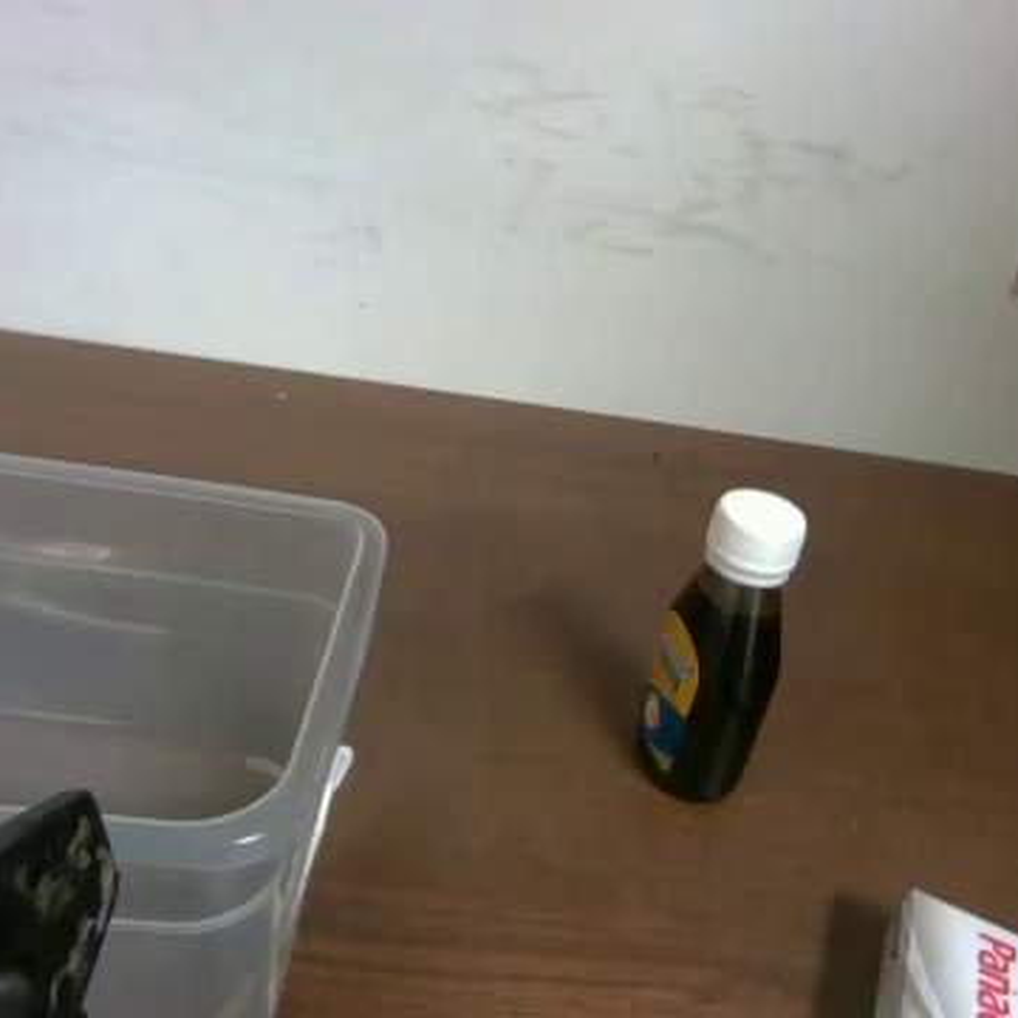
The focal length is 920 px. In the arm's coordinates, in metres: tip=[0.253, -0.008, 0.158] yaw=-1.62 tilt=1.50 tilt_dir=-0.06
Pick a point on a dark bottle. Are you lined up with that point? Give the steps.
Dark bottle: pixel (711, 691)
Where the gripper would land if lowered straight down: below the image
Gap right in the image: about 0.071 m
Gap up in the image: about 0.178 m
Image right, in the arm's axes = (cos(yaw), sin(yaw)) = (cos(-1.62), sin(-1.62)) = (-0.049, -0.999)
Image up, in the arm's axes = (-sin(yaw), cos(yaw)) = (0.999, -0.049)
Move = gap right * image right + gap up * image up = 0.071 * (-0.049, -0.999) + 0.178 * (0.999, -0.049) = (0.174, -0.080) m
Target = tip + move = (0.253, -0.008) + (0.174, -0.080) = (0.427, -0.088) m
Distance to move = sqrt(0.174^2 + (-0.080)^2) = 0.192 m
Lined up (within 0.02 m)? 0.192 >= 0.02, so no
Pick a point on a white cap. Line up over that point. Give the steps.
White cap: pixel (762, 524)
Where the gripper would land if lowered straight down: below the image
Gap right in the image: about 0.075 m
Gap up in the image: about 0.189 m
Image right, in the arm's axes = (cos(yaw), sin(yaw)) = (cos(-1.62), sin(-1.62)) = (-0.049, -0.999)
Image up, in the arm's axes = (-sin(yaw), cos(yaw)) = (0.999, -0.049)
Move = gap right * image right + gap up * image up = 0.075 * (-0.049, -0.999) + 0.189 * (0.999, -0.049) = (0.185, -0.084) m
Target = tip + move = (0.253, -0.008) + (0.185, -0.084) = (0.438, -0.092) m
Distance to move = sqrt(0.185^2 + (-0.084)^2) = 0.203 m
Lined up to begin with (within 0.02 m)? 0.203 >= 0.02, so no
